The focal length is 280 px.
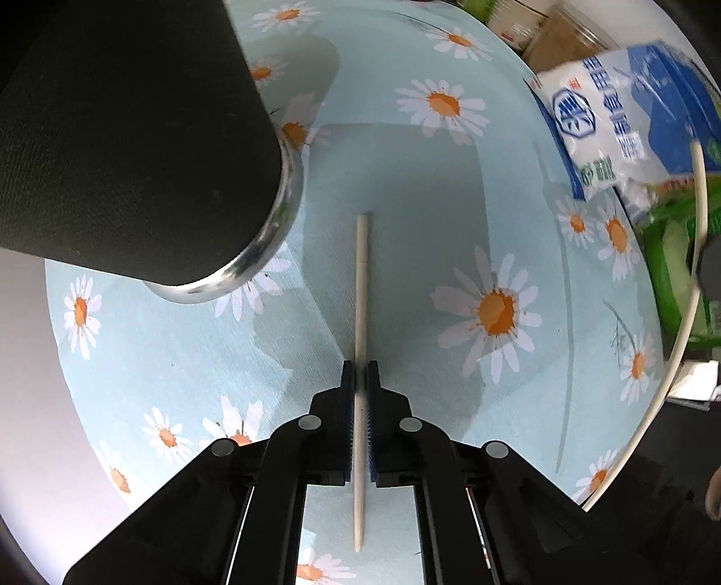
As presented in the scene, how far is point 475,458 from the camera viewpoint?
2.73 inches

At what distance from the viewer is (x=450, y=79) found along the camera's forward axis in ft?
0.464

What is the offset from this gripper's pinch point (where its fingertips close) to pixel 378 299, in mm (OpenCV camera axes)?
(8, -35, 1)

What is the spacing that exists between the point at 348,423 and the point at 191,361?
9.7 centimetres

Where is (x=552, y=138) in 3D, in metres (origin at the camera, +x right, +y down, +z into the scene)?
(0.139, -0.119, 0.142)

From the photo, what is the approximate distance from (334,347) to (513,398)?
0.335 feet

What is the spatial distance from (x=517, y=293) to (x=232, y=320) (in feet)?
0.492

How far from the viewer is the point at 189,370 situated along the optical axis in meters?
0.126

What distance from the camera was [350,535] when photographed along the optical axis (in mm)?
123

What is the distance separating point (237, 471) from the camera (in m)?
0.061

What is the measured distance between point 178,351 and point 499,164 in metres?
0.213

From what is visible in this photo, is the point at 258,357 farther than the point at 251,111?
Yes

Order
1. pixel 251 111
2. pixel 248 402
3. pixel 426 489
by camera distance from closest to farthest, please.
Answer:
pixel 426 489
pixel 251 111
pixel 248 402

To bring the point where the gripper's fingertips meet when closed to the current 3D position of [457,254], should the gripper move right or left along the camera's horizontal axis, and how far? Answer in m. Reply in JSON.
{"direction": "right", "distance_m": 0.048}

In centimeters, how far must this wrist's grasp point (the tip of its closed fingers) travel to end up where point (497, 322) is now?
7.4

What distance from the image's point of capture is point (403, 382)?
13.0 centimetres

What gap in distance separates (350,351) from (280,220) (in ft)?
0.233

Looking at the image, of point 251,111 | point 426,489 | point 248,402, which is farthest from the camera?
point 248,402

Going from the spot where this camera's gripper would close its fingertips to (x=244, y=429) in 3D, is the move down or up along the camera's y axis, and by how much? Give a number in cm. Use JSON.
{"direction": "down", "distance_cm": 3.3}

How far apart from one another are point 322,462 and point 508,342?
0.367 feet

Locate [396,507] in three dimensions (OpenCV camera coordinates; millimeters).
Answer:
(19, 117, 125)

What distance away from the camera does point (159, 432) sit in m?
0.123

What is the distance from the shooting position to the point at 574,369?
13.3 cm

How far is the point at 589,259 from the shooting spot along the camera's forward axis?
0.138m

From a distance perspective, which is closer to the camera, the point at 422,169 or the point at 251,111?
the point at 251,111

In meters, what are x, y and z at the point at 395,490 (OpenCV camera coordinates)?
(0.018, 0.104, 0.126)
